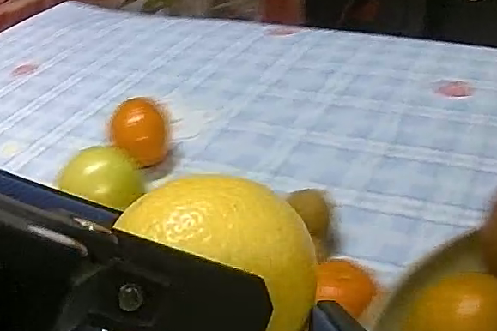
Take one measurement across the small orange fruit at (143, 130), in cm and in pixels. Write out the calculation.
Actual size ≈ 3.7 cm
Opposite edges: (116, 109), (167, 149)
Size in pixels = √((167 − 116)² + (149 − 109)²) = 65 px
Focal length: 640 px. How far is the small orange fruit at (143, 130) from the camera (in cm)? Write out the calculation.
Distance = focal length × actual size / size in pixels = 640 × 3.7 / 65 = 36.4 cm
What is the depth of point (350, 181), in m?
0.327
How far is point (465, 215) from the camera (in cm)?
28.6
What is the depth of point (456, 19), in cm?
113.8
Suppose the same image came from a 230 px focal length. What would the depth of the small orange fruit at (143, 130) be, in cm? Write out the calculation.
Distance = focal length × actual size / size in pixels = 230 × 3.7 / 65 = 13.1 cm
